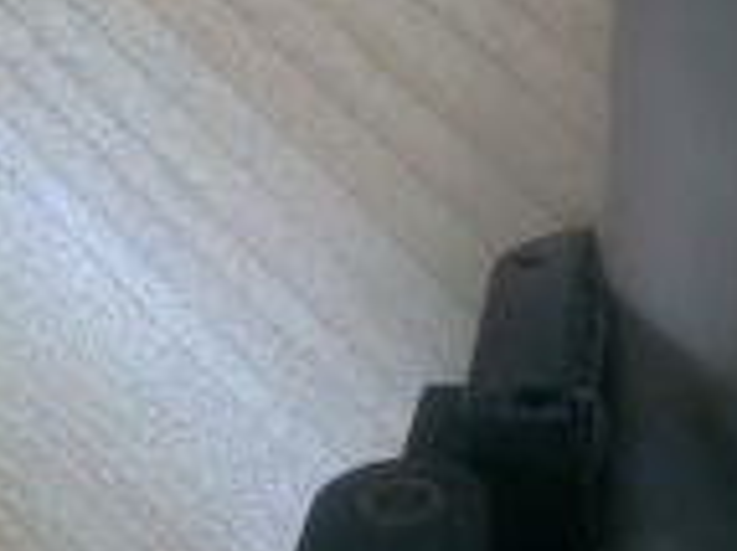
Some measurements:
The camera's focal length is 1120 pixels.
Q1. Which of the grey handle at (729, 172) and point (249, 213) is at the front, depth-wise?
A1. grey handle at (729, 172)

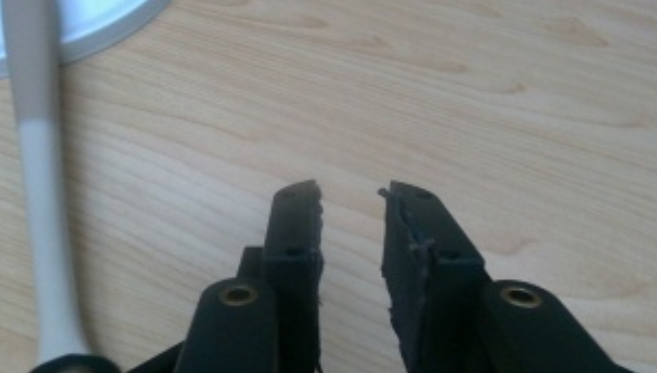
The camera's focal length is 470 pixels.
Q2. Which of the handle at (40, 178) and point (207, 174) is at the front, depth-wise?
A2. handle at (40, 178)

